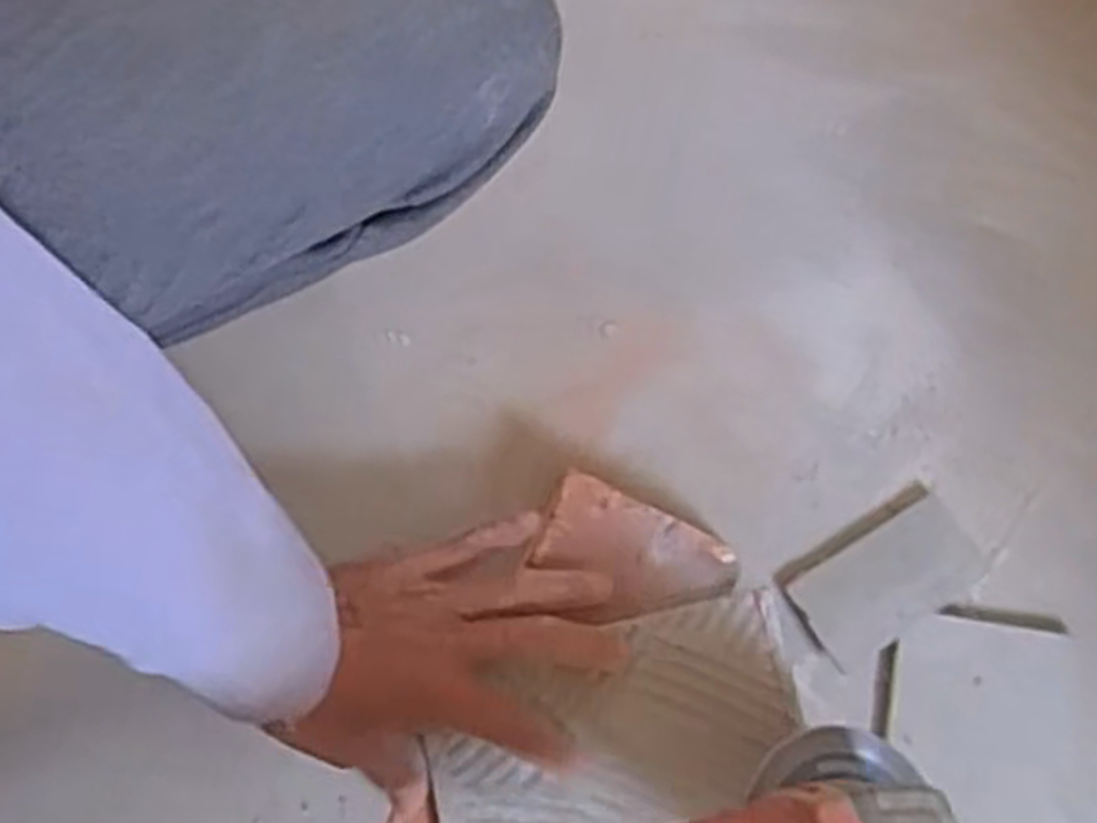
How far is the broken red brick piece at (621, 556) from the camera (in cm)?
55.2
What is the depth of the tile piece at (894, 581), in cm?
59.1
